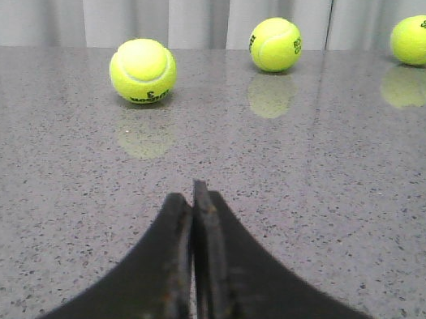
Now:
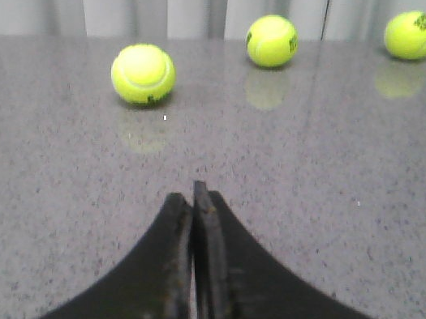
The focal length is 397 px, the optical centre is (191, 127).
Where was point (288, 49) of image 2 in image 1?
[293, 51]
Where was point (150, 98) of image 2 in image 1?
[150, 93]
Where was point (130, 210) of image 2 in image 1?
[126, 200]
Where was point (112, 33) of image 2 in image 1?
[112, 44]
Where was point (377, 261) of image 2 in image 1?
[406, 250]
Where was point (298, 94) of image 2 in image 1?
[305, 94]
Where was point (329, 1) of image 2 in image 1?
[332, 10]
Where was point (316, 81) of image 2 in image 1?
[323, 83]
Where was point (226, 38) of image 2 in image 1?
[228, 47]
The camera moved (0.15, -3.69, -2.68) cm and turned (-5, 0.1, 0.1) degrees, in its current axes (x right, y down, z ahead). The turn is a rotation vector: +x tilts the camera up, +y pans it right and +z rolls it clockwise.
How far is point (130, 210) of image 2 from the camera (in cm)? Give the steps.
Same point in image 1: (126, 200)
Lens distortion: small
Corrected for the turn = (126, 200) rotated by (5, -0.1, -0.1) degrees = (126, 165)
Shift in y = 165 - 210 = -45 px
Pixels from centre = 165 - 127 = 38 px
Depth = (focal length * move down - pixels from centre * move ahead) / shift = (397 * (-3.69) - 38 * (-2.68)) / (-45) = (-1464.93 - (-101.84)) / (-45) = -1363.09 / (-45) = 30.3 cm
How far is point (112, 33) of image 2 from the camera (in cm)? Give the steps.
Same point in image 1: (112, 44)
Lens distortion: small
Corrected for the turn = (112, 44) rotated by (5, -0.1, -0.1) degrees = (109, 7)
Shift in y = 7 - 33 = -26 px
Pixels from centre = 7 - 127 = -120 px
Depth = (focal length * move down - pixels from centre * move ahead) / shift = (397 * (-3.69) - (-120) * (-2.68)) / (-26) = (-1464.93 - 321.6) / (-26) = -1786.53 / (-26) = 68.7 cm
